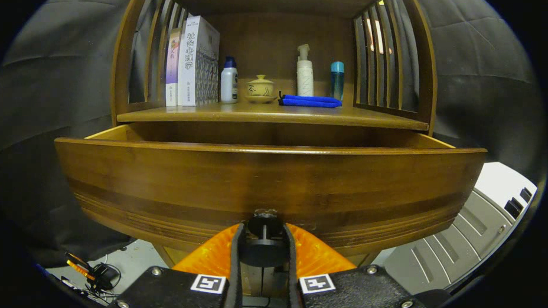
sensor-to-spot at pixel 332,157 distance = 146 millimetres
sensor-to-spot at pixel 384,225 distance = 172 millimetres
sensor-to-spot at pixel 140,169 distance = 147 millimetres
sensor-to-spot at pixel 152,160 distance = 144 millimetres
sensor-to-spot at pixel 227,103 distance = 444 millimetres
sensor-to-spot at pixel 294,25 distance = 481 millimetres
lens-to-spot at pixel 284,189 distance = 155 millimetres
